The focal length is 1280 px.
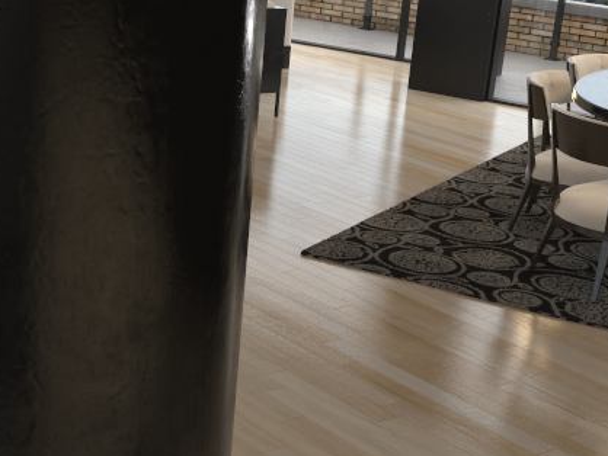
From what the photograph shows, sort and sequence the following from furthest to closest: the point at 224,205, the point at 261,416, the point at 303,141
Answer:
the point at 303,141 → the point at 261,416 → the point at 224,205

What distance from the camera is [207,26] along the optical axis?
110cm

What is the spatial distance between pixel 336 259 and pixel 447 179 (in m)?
1.94

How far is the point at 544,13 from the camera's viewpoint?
10062mm

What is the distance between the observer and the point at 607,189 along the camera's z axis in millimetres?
5997

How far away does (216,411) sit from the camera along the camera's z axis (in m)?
1.25

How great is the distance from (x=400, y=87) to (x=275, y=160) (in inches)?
120

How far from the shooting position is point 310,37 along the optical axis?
40.7 feet

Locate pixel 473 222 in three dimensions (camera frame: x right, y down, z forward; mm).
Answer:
(893, -23, 6829)

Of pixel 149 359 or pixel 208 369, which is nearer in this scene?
pixel 149 359

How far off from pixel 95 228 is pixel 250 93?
211mm

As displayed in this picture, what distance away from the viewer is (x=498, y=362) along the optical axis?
16.4 ft

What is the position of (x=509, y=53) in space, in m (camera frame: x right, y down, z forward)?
(1.61, -1.36, 10.26)

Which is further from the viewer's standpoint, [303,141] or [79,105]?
[303,141]

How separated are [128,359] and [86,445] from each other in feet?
0.28

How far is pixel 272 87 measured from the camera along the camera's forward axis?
898 cm

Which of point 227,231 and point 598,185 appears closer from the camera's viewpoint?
point 227,231

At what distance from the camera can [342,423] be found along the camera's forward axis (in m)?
4.32

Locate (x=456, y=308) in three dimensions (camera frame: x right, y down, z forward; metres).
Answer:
(0.65, 0.35, 5.55)

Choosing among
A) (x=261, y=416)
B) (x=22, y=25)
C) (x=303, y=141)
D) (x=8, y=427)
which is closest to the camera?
(x=22, y=25)

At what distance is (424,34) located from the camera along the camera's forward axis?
34.3ft

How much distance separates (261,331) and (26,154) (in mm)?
4067

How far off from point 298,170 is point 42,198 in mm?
6611
